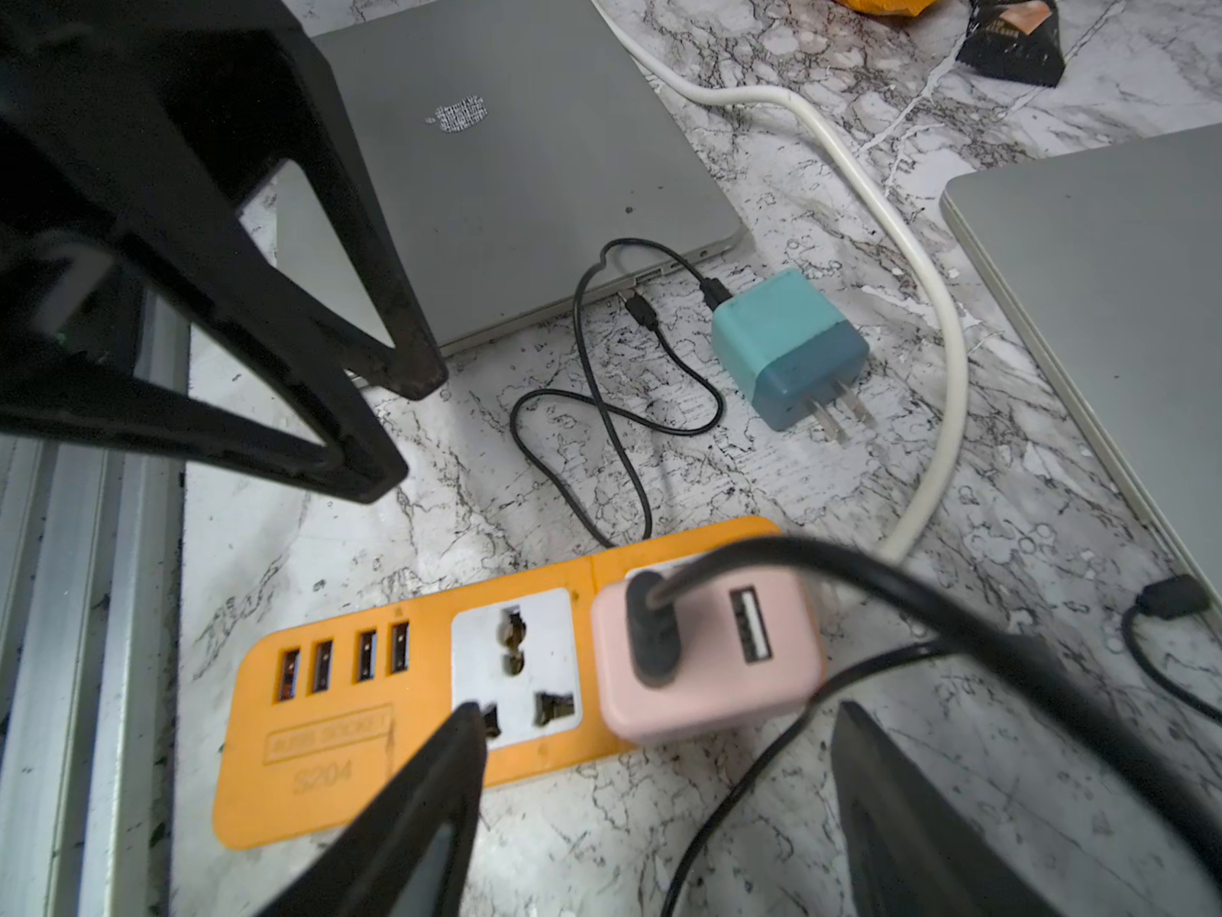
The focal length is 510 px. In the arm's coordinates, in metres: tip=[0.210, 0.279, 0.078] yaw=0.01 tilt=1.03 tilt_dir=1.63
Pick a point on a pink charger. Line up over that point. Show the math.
Pink charger: pixel (707, 659)
Where the gripper would land: (664, 738)
Error right in the picture ≈ 0.008 m
Error up in the picture ≈ 0.011 m
Picture right, in the arm's axes = (cos(yaw), sin(yaw)) = (cos(0.01), sin(0.01)) = (1.000, 0.010)
Picture up, in the arm's axes = (-sin(yaw), cos(yaw)) = (-0.010, 1.000)
Move = error right · picture right + error up · picture up = 0.008 · (1.000, 0.010) + 0.011 · (-0.010, 1.000) = (0.008, 0.011) m
New position = tip + move = (0.210, 0.279) + (0.008, 0.011) = (0.218, 0.290) m
Distance to move = √(0.008² + 0.011²) = 0.014 m
Lined up already (within 0.02 m)? 0.014 < 0.02, so yes
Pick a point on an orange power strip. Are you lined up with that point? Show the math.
Orange power strip: pixel (420, 635)
Where the gripper would land: (664, 738)
Error right in the picture ≈ -0.072 m
Error up in the picture ≈ 0.027 m
Picture right, in the arm's axes = (cos(yaw), sin(yaw)) = (cos(0.01), sin(0.01)) = (1.000, 0.010)
Picture up, in the arm's axes = (-sin(yaw), cos(yaw)) = (-0.010, 1.000)
Move = error right · picture right + error up · picture up = -0.072 · (1.000, 0.010) + 0.027 · (-0.010, 1.000) = (-0.072, 0.026) m
New position = tip + move = (0.210, 0.279) + (-0.072, 0.026) = (0.138, 0.305) m
Distance to move = √((-0.072)² + 0.026²) = 0.077 m
Lined up (within 0.02 m)? 0.077 ≥ 0.02, so no
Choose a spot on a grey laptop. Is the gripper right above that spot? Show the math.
Grey laptop: pixel (1216, 332)
Where the gripper would land: (664, 738)
Error right in the picture ≈ 0.202 m
Error up in the picture ≈ 0.129 m
Picture right, in the arm's axes = (cos(yaw), sin(yaw)) = (cos(0.01), sin(0.01)) = (1.000, 0.010)
Picture up, in the arm's axes = (-sin(yaw), cos(yaw)) = (-0.010, 1.000)
Move = error right · picture right + error up · picture up = 0.202 · (1.000, 0.010) + 0.129 · (-0.010, 1.000) = (0.201, 0.131) m
New position = tip + move = (0.210, 0.279) + (0.201, 0.131) = (0.411, 0.410) m
Distance to move = √(0.201² + 0.131²) = 0.240 m
Lined up (within 0.02 m)? 0.240 ≥ 0.02, so no
